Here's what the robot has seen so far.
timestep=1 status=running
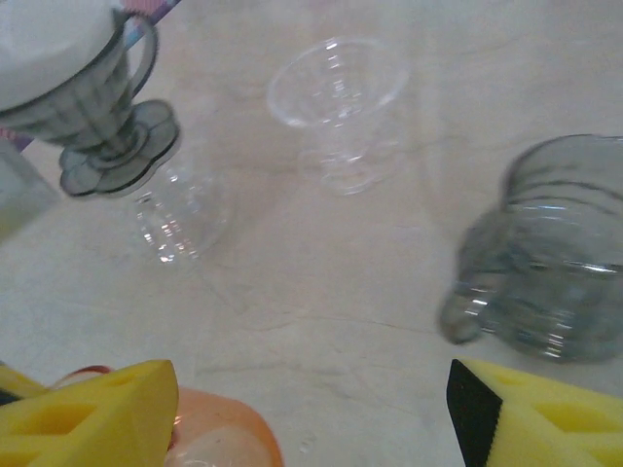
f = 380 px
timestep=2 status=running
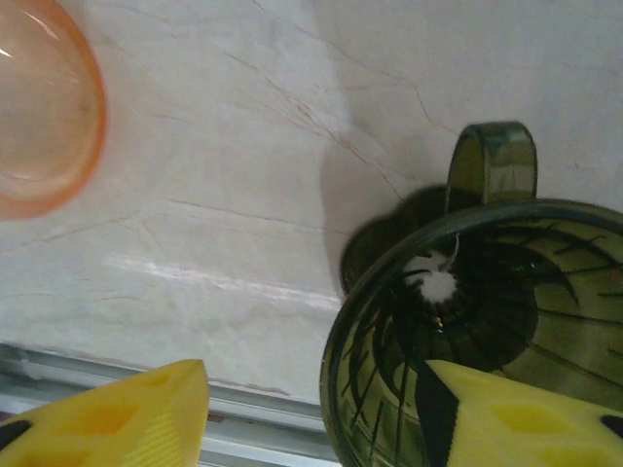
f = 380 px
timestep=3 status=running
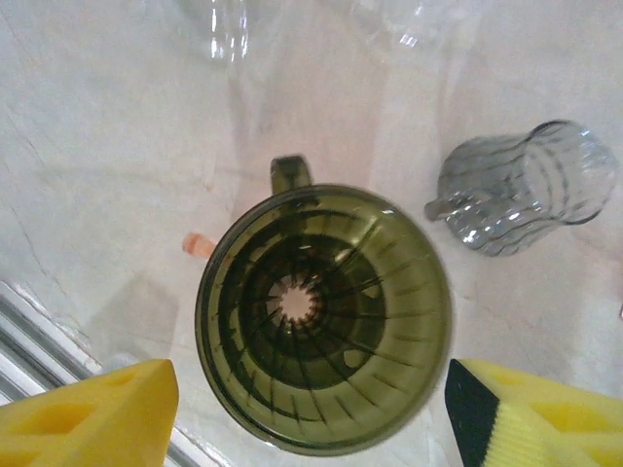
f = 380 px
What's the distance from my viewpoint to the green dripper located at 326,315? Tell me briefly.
Roughly 0.214 m from the viewpoint.
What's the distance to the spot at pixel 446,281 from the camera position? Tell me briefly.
Somewhere near 0.162 m.
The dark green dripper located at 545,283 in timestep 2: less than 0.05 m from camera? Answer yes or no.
no
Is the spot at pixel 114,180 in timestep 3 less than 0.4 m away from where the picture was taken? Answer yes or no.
yes
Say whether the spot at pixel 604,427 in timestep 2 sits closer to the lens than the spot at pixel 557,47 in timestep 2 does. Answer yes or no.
yes
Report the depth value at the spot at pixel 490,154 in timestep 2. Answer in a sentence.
It's about 0.097 m away.
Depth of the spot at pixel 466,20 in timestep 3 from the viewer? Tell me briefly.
Somewhere near 0.384 m.
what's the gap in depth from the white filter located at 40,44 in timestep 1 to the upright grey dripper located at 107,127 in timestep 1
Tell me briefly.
Approximately 0.044 m.
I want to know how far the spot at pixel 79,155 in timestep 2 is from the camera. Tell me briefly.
About 0.181 m.
